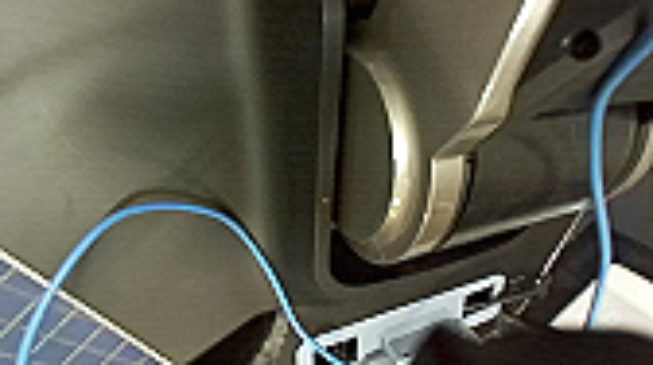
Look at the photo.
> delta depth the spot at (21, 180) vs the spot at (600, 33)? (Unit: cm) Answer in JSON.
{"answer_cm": 5.1}
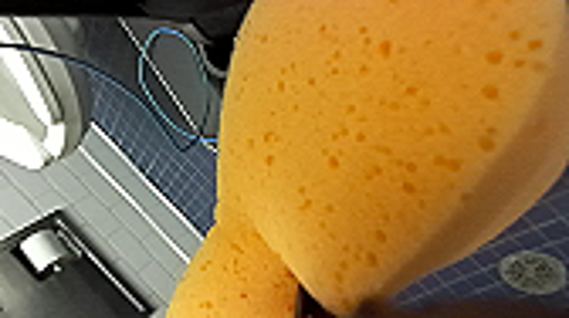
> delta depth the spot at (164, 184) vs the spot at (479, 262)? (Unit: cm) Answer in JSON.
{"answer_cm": 36.9}
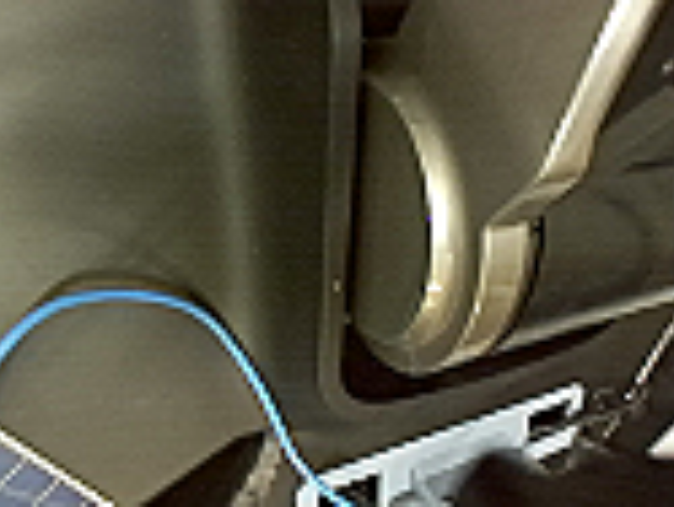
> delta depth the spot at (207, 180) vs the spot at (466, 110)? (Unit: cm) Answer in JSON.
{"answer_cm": 5.0}
